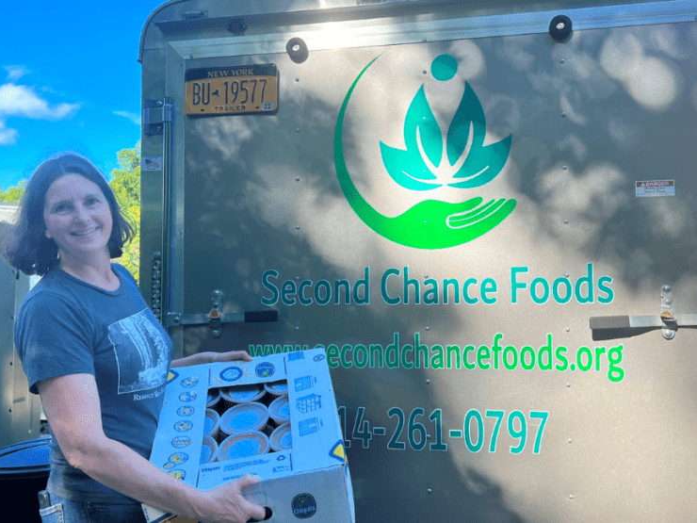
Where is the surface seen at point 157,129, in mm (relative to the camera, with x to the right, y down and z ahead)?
(-775, -536, 2660)

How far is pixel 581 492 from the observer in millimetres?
2297

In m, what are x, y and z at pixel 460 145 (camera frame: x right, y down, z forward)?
(0.41, -0.42, 2.40)

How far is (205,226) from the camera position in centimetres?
261

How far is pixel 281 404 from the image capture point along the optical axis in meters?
1.76

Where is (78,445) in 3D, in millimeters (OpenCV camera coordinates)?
(-584, 398, 1416)

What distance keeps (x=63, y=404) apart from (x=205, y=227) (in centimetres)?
126

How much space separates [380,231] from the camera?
8.06 feet

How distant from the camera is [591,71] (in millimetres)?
2383

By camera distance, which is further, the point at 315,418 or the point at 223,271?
the point at 223,271

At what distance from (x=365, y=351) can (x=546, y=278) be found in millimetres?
705

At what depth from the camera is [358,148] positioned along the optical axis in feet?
8.16

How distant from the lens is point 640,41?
7.73 ft

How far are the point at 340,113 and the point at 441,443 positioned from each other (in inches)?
50.6

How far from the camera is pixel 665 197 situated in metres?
2.31

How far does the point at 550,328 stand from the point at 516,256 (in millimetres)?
280

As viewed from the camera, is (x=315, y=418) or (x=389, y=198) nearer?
(x=315, y=418)

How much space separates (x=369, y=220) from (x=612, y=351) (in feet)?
3.21

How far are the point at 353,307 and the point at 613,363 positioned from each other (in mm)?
938

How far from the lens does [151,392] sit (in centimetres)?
166

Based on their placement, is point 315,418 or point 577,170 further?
point 577,170
